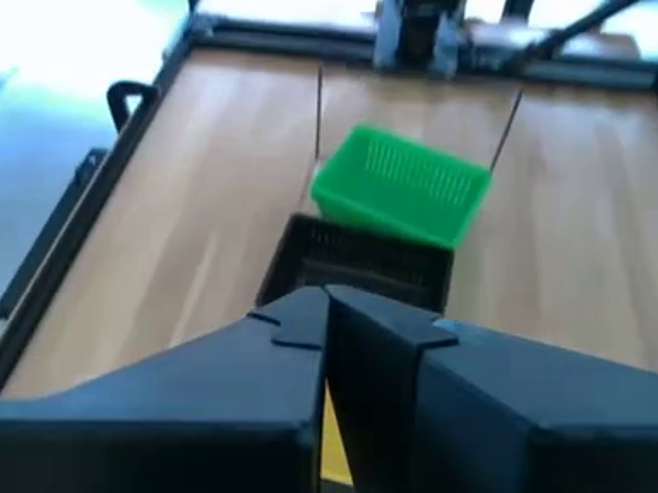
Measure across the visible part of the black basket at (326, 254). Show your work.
Physical span ~ 16.9 cm
Opposite edges: (273, 259), (451, 266)
Apparent span = sqrt((451 - 273)**2 + (266 - 259)**2) = 178 px
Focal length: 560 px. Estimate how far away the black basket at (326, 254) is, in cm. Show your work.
Depth = focal length * physical span / apparent span = 560 * 16.9 / 178 = 53.2 cm
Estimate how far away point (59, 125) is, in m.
1.903
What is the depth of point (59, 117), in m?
1.927
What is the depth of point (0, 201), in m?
1.697
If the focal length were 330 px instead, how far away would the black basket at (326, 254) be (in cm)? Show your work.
Depth = focal length * physical span / apparent span = 330 * 16.9 / 178 = 31.3 cm
